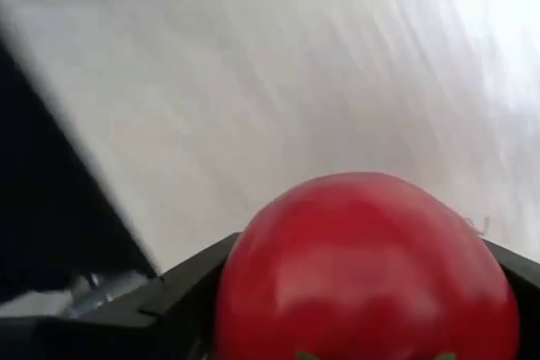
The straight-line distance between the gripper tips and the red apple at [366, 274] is 4.6 cm.
